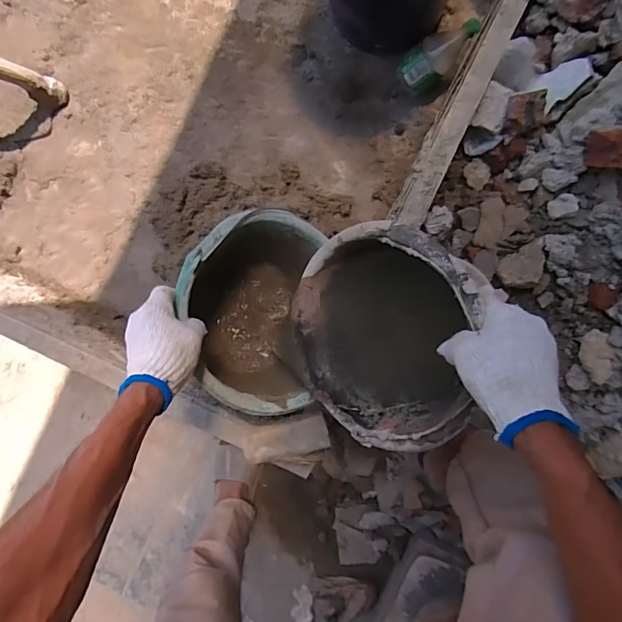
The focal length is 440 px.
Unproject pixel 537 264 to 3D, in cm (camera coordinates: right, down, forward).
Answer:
(36.4, -7.4, 70.4)

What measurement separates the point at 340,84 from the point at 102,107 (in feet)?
1.86

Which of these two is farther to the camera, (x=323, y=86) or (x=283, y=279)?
(x=323, y=86)

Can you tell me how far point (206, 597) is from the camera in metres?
0.58

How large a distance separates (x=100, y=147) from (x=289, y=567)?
1112mm

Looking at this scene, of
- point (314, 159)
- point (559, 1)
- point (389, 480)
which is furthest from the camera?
point (314, 159)

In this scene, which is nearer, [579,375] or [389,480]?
[579,375]

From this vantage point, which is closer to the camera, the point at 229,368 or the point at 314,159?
the point at 229,368

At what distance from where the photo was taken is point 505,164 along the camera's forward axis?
74.1 cm

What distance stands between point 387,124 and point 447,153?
1.127ft

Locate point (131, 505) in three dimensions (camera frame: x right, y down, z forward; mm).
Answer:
(-450, 486, 1095)

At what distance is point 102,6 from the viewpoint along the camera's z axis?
102.9cm

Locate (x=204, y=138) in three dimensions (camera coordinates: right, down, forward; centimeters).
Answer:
(-25.2, -40.8, 103.8)

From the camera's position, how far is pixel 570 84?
66.3 cm

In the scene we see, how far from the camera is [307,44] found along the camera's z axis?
1.01 m

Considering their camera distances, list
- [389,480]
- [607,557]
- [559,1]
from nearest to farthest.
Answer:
[607,557], [559,1], [389,480]

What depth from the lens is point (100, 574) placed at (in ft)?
3.59

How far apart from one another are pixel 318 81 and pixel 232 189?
13.14 inches

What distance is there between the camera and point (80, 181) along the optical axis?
1053 millimetres

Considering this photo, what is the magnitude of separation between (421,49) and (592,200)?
49.7cm

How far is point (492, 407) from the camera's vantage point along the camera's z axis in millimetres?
353

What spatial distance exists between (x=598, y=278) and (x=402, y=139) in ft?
1.71

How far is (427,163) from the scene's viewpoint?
711 millimetres
